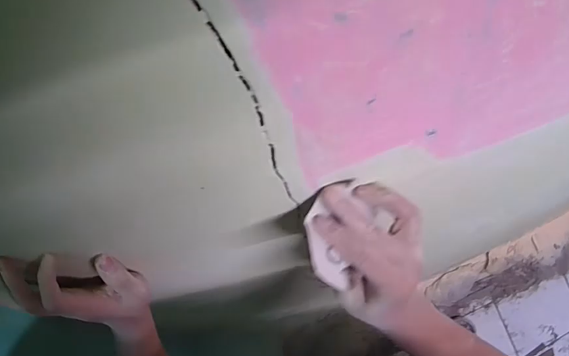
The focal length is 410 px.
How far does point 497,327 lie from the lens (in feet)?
4.169

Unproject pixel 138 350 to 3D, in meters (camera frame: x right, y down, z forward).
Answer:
(-0.163, 0.195, 0.403)

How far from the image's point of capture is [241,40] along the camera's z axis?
0.156 meters

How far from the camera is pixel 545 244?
51.15 inches

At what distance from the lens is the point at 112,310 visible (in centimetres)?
33.3

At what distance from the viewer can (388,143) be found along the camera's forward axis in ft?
0.921

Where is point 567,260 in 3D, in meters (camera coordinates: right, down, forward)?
(1.067, 0.348, 1.252)

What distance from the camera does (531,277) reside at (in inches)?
50.72

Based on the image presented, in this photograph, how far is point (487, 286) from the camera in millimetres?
1331

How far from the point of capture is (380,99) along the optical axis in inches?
8.83

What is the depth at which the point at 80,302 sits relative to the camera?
1.012 ft
